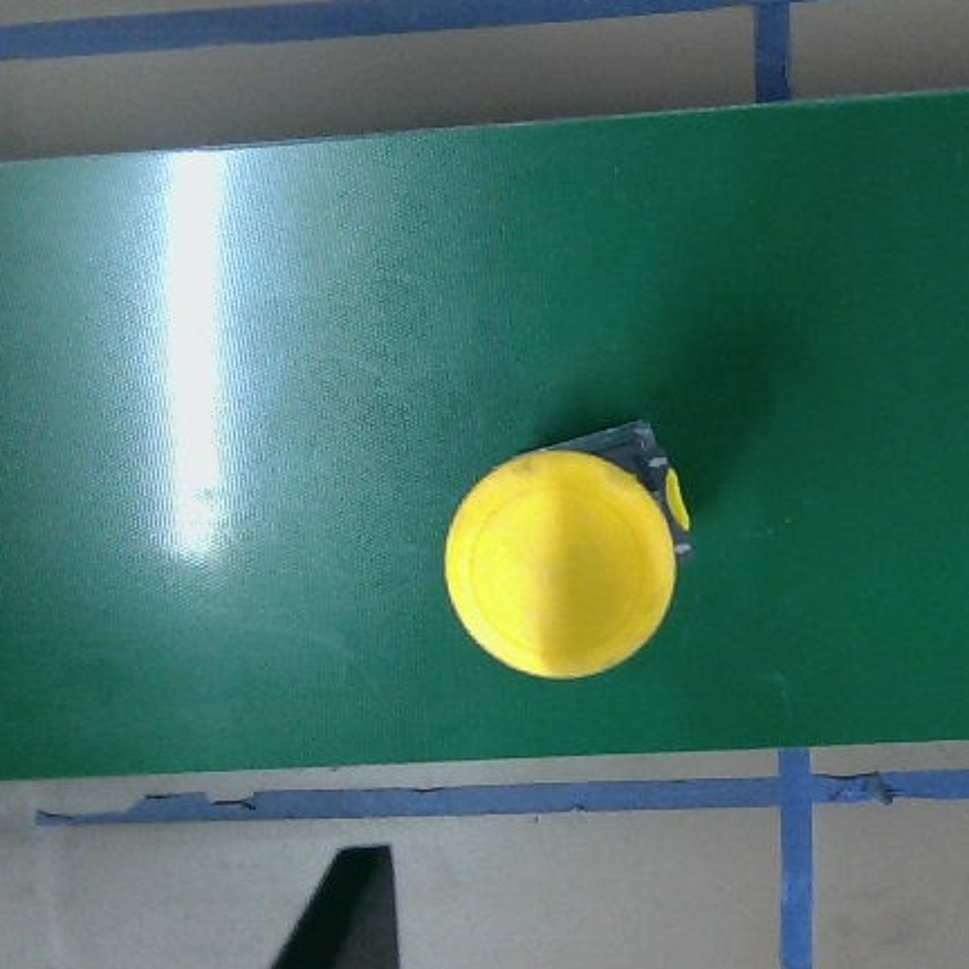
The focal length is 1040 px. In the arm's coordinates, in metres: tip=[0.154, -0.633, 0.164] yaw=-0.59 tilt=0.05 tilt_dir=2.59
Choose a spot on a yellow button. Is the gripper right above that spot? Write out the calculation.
Yellow button: pixel (561, 566)
Where the gripper would land: (697, 686)
Gap right in the picture ≈ -0.024 m
Gap up in the picture ≈ 0.041 m
Picture right, in the arm's axes = (cos(yaw), sin(yaw)) = (cos(-0.59), sin(-0.59)) = (0.831, -0.556)
Picture up, in the arm's axes = (-sin(yaw), cos(yaw)) = (0.556, 0.831)
Move = gap right × picture right + gap up × picture up = -0.024 × (0.831, -0.556) + 0.041 × (0.556, 0.831) = (0.003, 0.047) m
Target = tip + move = (0.154, -0.633) + (0.003, 0.047) = (0.157, -0.586) m
Distance to move = √(0.003² + 0.047²) = 0.047 m
Lined up (within 0.02 m)? 0.047 ≥ 0.02, so no
